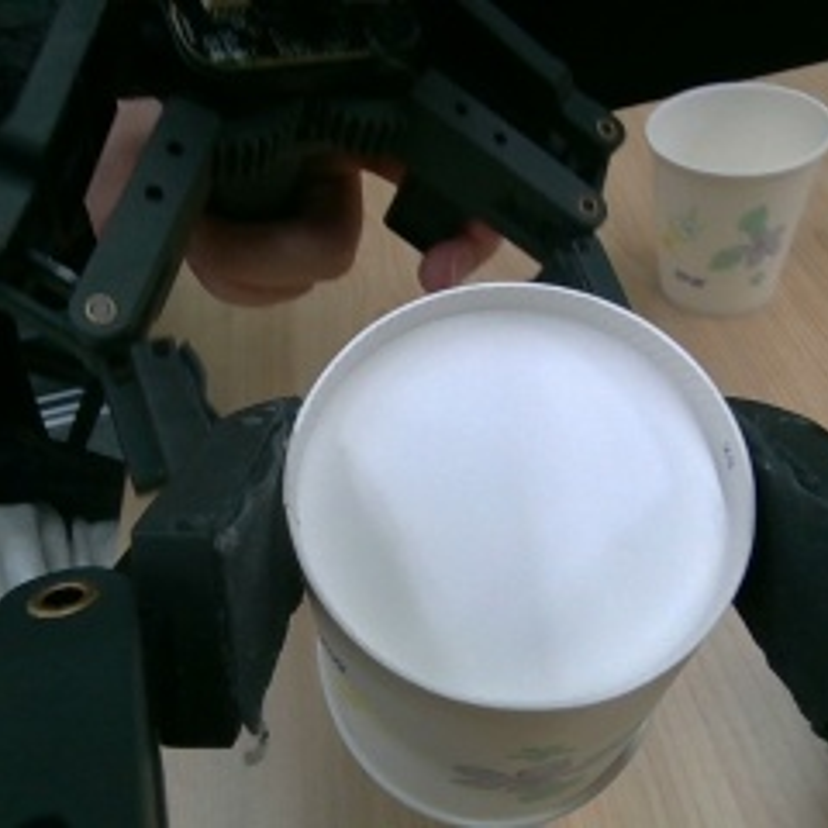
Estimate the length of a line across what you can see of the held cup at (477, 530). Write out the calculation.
Real span ≈ 4.9 cm
Edges: (302, 415), (682, 666)
Apparent span = √((682 − 302)² + (666 − 415)²) = 455 px
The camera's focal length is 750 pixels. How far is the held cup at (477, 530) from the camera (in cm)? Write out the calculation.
Depth = focal length × real span / apparent span = 750 × 4.9 / 455 = 8.1 cm
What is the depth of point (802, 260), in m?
0.358
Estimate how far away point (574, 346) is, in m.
0.095
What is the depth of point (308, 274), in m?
0.209
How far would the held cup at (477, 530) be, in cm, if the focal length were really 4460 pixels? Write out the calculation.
Depth = focal length × real span / apparent span = 4460 × 4.9 / 455 = 48.0 cm
